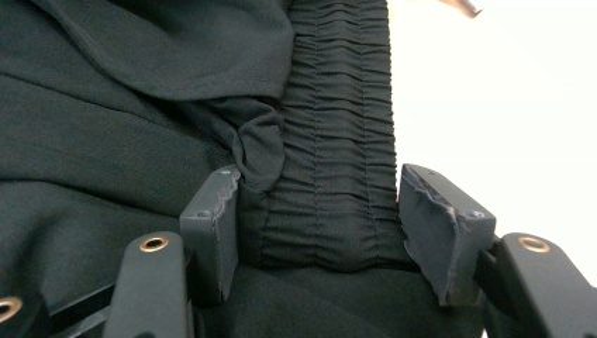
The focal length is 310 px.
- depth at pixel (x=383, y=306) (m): 0.08
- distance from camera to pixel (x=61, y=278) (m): 0.09
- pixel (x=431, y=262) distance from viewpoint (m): 0.08
